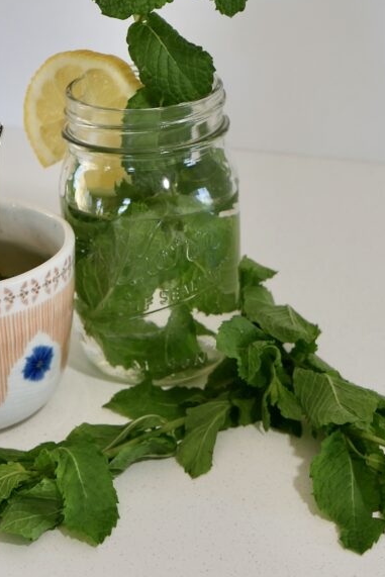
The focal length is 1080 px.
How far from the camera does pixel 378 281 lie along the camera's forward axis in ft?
3.06

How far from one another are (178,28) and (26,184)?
0.77 feet

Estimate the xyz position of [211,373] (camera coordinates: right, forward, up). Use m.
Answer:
(0.01, 0.74, -0.06)

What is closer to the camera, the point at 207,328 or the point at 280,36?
the point at 207,328

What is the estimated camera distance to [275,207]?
3.62 feet

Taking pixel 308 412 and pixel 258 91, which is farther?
pixel 258 91

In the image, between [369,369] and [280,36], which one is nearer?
[369,369]

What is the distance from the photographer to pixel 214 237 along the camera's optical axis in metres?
0.71

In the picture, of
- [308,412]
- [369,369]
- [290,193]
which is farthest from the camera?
[290,193]

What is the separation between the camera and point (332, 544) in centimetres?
60

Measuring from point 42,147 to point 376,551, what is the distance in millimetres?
364

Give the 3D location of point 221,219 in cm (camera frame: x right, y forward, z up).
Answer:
(2, 71, 4)

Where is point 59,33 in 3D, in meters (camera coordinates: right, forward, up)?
(-0.15, 1.26, 0.29)

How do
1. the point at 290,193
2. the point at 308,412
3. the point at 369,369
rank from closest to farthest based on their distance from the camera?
1. the point at 308,412
2. the point at 369,369
3. the point at 290,193

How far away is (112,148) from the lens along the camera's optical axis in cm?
70

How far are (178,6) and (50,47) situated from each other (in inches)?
6.8

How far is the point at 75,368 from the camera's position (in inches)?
31.4

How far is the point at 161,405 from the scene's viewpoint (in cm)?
70

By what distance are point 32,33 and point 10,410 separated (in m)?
0.70

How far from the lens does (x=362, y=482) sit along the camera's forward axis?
0.62 metres

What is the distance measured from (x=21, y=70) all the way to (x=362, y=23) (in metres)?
0.42

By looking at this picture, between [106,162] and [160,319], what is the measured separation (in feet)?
0.36

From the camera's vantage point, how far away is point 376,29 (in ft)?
3.66
